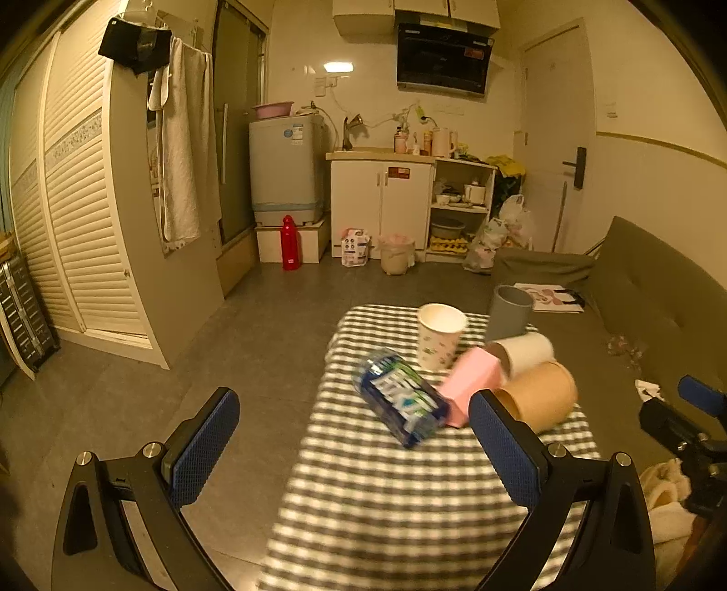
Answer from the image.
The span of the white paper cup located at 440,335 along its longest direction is 9.9 cm.
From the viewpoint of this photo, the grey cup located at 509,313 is 37.9 cm away.
